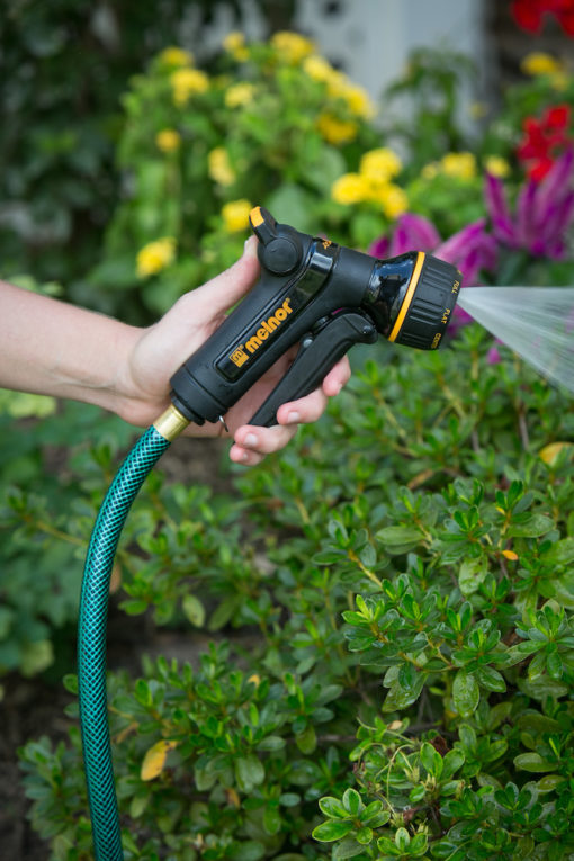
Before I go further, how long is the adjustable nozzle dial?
57 mm.

